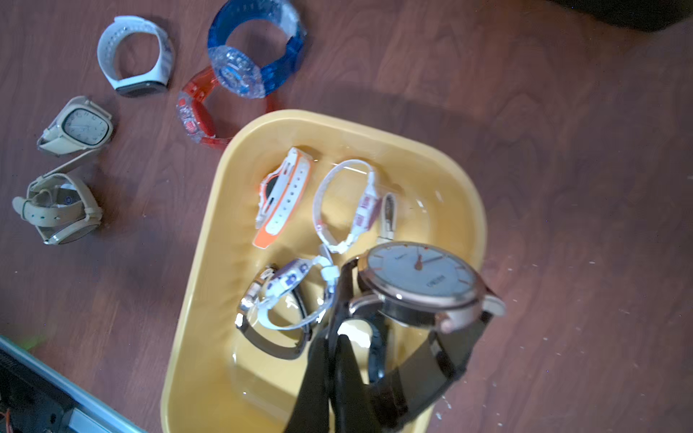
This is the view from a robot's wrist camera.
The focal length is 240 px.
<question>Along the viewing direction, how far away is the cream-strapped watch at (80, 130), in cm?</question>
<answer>22.7cm</answer>
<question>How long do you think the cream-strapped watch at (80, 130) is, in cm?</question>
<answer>6.4cm</answer>
